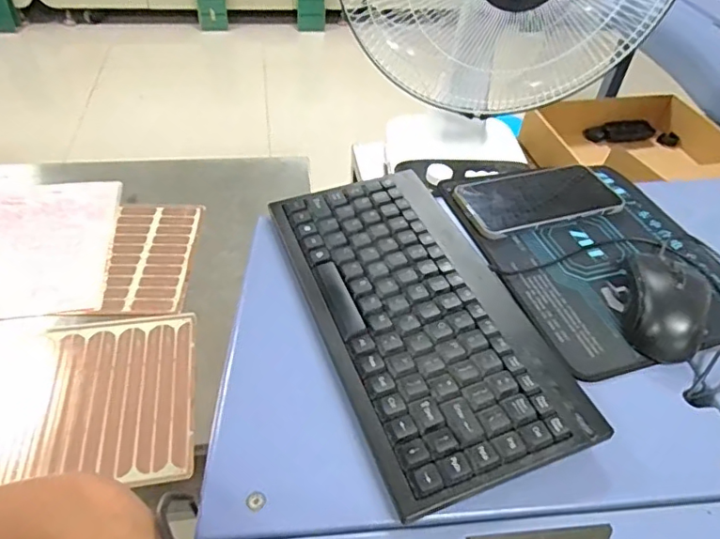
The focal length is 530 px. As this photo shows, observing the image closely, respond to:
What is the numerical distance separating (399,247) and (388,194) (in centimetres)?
7.0

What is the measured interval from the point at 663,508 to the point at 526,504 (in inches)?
3.41

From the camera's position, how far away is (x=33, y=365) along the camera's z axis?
0.700m

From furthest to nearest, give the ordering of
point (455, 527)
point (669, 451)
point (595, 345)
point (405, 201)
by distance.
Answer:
point (405, 201)
point (595, 345)
point (669, 451)
point (455, 527)

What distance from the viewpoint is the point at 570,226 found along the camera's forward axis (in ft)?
1.670

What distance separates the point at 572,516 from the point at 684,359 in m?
0.166

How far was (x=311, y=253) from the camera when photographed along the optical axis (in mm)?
439

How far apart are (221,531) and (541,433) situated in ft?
0.652

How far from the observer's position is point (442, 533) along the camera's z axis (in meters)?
0.307

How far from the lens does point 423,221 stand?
0.468m

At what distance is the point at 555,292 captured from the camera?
451 mm

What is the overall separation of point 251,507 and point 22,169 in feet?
3.152

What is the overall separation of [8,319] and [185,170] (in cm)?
40.7

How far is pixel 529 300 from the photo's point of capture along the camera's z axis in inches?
17.37

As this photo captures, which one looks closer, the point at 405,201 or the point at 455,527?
the point at 455,527

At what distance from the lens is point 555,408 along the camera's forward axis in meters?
0.340

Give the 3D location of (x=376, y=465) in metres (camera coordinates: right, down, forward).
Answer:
(0.010, 0.119, 0.324)

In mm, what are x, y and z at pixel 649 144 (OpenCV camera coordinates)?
(664, -288, 1218)

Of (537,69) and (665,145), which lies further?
(665,145)

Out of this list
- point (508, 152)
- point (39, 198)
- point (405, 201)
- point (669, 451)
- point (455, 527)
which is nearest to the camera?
point (455, 527)

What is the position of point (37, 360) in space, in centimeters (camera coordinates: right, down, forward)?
(-42.8, 12.0, 70.5)

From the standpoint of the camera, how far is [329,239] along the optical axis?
17.71 inches

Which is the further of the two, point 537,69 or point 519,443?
point 537,69
